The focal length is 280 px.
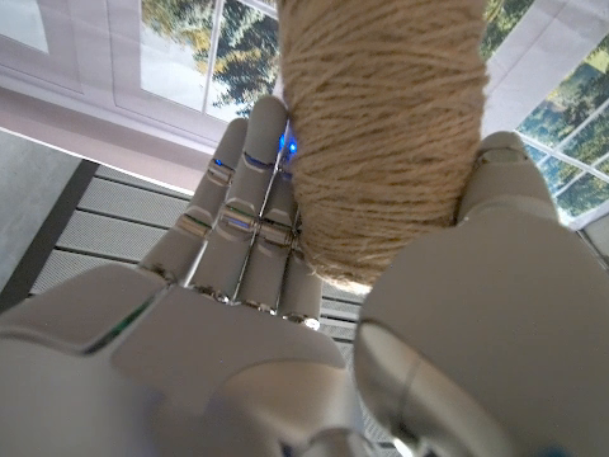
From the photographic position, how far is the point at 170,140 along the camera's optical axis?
60.7 cm

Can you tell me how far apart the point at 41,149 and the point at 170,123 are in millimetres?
852

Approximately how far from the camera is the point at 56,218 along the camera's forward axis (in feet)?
3.79

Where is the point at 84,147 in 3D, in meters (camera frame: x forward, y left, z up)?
(0.613, 0.496, 0.167)

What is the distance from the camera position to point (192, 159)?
0.64m

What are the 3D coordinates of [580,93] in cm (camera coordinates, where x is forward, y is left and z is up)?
(57.4, -52.0, 23.5)

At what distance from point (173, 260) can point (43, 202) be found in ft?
4.73

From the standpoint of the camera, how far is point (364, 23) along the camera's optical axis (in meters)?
0.08

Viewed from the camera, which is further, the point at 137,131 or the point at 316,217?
the point at 137,131

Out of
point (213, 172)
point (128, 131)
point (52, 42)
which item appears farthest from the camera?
point (128, 131)

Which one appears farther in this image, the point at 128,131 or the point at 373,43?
the point at 128,131

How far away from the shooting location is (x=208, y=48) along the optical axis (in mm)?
487

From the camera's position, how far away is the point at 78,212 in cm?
120.9

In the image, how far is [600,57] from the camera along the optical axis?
1.745 ft

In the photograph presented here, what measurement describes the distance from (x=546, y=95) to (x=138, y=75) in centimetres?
76.6

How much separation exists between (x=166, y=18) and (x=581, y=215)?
1.07m

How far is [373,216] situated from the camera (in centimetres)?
9.0

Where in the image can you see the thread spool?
[378,127]
